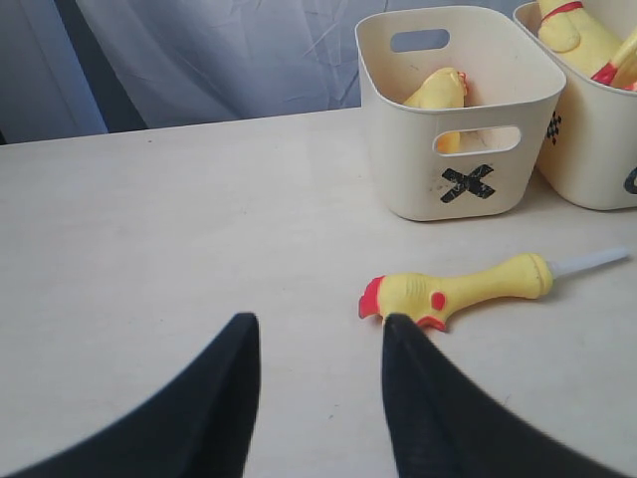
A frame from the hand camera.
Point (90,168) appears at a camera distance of 65.3 cm.
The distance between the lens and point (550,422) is 36.8 cm.
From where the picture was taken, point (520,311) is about 44.2 cm away.
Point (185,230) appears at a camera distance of 55.0 cm.
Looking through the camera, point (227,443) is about 8.6 cm away.
